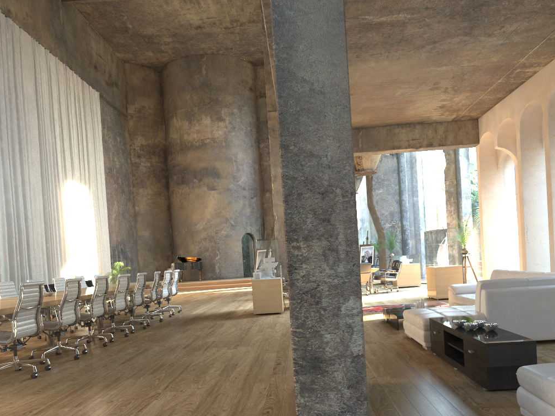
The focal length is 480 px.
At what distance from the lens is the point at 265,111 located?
87.9 feet

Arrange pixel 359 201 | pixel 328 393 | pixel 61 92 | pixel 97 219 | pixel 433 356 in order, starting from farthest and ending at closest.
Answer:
pixel 359 201 > pixel 97 219 > pixel 61 92 > pixel 433 356 > pixel 328 393

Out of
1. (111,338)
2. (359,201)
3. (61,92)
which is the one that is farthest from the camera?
(359,201)

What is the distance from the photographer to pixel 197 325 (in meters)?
8.61

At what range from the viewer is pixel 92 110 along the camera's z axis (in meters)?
20.5

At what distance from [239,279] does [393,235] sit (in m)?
8.10

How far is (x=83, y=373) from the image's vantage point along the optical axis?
501 centimetres

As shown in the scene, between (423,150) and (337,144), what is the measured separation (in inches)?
333

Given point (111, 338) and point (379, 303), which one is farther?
point (379, 303)

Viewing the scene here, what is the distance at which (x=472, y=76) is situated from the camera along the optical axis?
8124 millimetres

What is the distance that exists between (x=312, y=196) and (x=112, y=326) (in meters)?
6.02

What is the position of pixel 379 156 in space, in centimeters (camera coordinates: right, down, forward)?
(314, -158, 1525)

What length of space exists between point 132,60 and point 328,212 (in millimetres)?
24753

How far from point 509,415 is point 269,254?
50.8 meters

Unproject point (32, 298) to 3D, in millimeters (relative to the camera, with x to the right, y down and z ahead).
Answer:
(-2683, 984, 5205)

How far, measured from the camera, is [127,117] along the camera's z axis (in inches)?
994

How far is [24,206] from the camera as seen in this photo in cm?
1451

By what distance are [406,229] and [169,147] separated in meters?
13.6

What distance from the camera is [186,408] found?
11.5 feet

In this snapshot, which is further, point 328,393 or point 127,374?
point 127,374

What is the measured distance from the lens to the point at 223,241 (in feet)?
79.5

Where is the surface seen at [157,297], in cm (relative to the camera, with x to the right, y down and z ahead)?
(-250, 186, 994)
